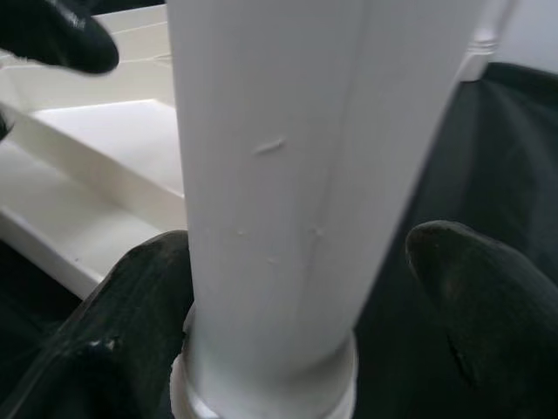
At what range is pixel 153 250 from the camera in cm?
7.3

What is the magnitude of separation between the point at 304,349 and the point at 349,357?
0.02 meters

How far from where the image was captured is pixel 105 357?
0.06 meters

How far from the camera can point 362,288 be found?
7.7 centimetres

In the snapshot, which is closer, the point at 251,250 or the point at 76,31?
the point at 251,250

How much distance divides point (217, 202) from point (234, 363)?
0.04 meters

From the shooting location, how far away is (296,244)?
0.180 ft

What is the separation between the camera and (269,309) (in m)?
0.06

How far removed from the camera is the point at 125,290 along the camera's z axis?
0.06 metres

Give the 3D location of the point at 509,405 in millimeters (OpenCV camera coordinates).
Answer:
(39, 34, 60)

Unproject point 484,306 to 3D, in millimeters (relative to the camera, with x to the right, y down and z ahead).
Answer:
(39, 20, 67)

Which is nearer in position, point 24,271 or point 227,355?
point 227,355

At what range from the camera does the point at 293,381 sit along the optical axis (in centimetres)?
7.0

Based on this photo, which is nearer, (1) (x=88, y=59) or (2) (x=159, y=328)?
(2) (x=159, y=328)

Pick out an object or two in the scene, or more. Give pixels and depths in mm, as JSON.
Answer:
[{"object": "white leg", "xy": [288, 175], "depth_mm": 51}]

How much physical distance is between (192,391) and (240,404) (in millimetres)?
13

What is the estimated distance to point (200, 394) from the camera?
0.08 m
